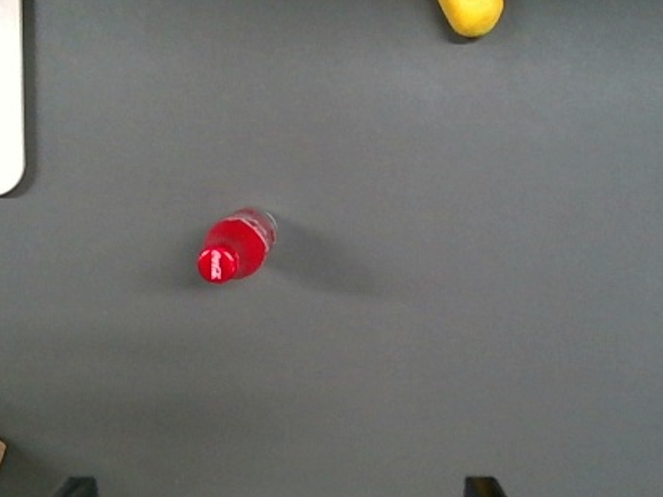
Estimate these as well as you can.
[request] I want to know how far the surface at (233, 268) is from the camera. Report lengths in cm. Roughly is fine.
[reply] 45 cm
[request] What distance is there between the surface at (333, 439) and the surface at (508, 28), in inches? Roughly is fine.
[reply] 18 in
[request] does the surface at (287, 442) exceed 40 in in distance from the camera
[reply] No
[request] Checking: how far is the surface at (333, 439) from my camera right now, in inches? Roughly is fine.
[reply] 26 in
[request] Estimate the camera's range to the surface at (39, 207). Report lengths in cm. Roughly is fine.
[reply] 62 cm
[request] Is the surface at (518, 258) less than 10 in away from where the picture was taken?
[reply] No
